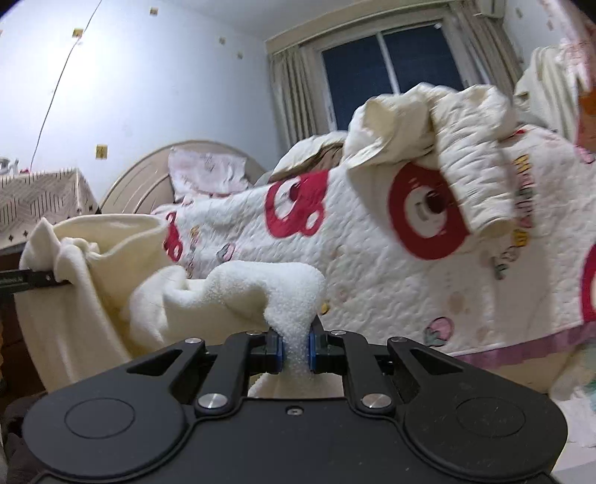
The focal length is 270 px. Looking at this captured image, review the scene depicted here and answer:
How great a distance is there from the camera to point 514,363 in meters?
0.44

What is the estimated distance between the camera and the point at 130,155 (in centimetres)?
141.2

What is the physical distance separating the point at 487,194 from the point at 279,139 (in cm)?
256.6

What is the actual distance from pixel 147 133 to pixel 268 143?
123.8 cm

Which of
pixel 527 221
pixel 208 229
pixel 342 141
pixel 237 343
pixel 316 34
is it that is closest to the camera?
pixel 237 343

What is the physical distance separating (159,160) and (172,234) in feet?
2.66

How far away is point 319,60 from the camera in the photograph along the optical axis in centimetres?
242.5

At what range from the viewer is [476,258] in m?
0.49

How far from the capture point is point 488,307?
48.0 cm

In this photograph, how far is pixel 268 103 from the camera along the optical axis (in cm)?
249.2

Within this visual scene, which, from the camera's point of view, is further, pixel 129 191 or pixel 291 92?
pixel 291 92

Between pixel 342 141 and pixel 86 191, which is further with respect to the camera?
pixel 342 141

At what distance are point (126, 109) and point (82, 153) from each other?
16.96 inches

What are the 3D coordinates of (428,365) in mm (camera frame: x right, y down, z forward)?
(42, 33, 76)

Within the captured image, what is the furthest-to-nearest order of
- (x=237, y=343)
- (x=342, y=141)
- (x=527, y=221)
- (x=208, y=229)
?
(x=342, y=141) > (x=208, y=229) > (x=527, y=221) > (x=237, y=343)

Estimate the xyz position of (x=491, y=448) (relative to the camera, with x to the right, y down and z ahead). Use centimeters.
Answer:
(3.9, 3.7, 3.5)

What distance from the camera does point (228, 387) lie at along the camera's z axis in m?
0.06

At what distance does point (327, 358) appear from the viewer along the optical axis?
0.09 meters

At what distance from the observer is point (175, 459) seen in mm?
39

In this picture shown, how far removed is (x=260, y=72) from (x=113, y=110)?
1715mm

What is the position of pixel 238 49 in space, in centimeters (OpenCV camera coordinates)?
(-54.8, -213.1, 217.0)

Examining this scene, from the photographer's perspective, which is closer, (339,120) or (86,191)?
(86,191)

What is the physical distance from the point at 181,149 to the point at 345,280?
5.038ft
